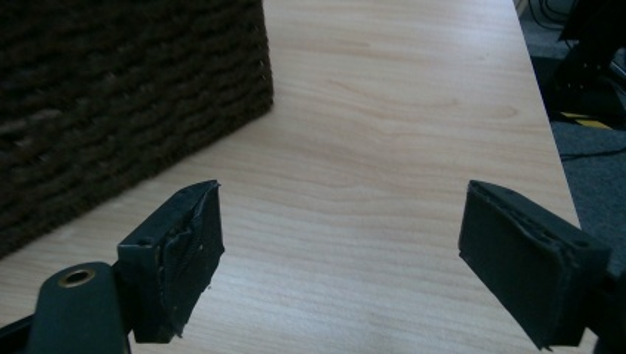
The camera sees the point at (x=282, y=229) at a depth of 180 millimetres.
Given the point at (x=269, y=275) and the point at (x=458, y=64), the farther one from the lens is the point at (x=458, y=64).
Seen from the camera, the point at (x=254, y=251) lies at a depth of 172 millimetres.
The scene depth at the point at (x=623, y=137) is 1067 millimetres.
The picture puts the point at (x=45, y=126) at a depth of 143 millimetres.
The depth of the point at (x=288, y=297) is 158 millimetres.
